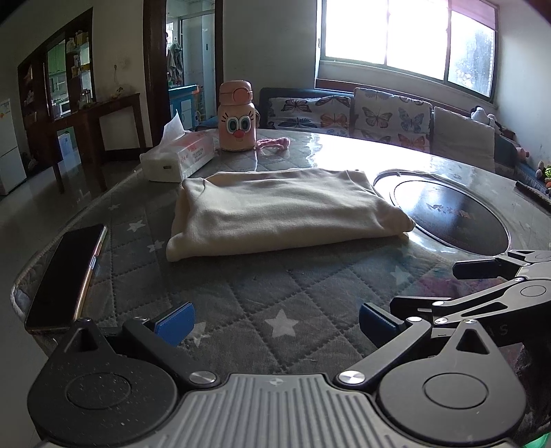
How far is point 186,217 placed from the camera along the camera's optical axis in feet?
0.920

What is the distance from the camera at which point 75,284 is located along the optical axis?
19.7 cm

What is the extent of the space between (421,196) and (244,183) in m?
0.296

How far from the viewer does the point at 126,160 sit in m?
2.505

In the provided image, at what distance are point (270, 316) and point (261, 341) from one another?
24mm

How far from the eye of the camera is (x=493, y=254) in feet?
0.889

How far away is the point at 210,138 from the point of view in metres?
0.450

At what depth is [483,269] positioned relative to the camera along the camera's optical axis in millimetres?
188

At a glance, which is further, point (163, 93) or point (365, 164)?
point (163, 93)

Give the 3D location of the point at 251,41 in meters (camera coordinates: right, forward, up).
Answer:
(-0.217, 1.621, 1.651)

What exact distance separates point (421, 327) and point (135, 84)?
2.932 metres

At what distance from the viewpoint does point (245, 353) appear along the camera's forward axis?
0.172 m

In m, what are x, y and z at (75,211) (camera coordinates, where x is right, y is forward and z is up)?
(-1.750, 1.691, 0.266)

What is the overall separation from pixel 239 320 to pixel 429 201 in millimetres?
362

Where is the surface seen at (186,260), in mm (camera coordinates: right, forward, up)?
(-93, 248, -18)

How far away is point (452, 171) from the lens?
51.6cm

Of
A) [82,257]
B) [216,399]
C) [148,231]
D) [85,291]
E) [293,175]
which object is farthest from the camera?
[293,175]

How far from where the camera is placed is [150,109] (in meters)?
2.124

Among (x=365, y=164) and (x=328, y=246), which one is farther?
(x=365, y=164)

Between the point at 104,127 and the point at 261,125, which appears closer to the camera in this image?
the point at 261,125

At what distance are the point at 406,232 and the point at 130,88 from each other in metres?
2.890

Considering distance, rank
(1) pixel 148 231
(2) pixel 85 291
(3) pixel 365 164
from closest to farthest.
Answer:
1. (2) pixel 85 291
2. (1) pixel 148 231
3. (3) pixel 365 164

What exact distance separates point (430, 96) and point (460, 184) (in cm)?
239.3
